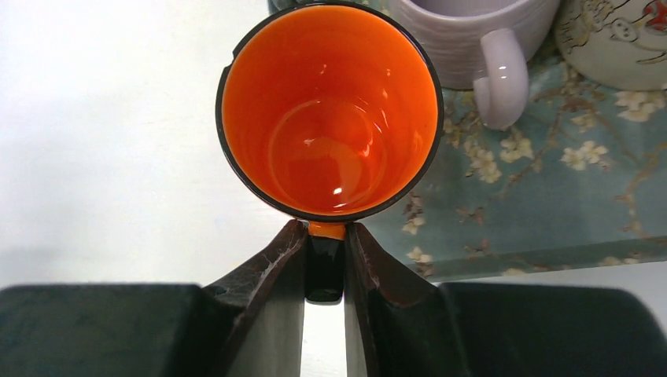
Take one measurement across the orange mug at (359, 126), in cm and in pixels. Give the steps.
Actual span ≈ 7.4 cm
Edges: (250, 189), (437, 82)
Span in pixels = √((437 - 250)² + (189 - 82)²) = 215 px
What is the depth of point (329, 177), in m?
0.158
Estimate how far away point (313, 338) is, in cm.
27.0
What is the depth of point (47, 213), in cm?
38.1
